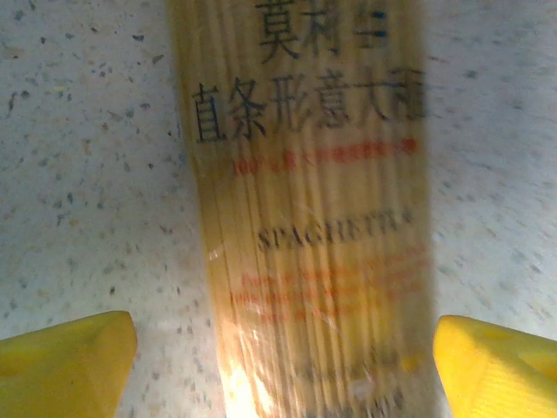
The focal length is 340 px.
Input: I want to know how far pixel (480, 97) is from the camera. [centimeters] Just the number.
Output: 12.6
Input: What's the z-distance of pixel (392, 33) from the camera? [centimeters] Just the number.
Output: 8.6
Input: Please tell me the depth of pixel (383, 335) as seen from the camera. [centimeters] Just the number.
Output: 9.7
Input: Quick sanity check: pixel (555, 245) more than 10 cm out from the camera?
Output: Yes.
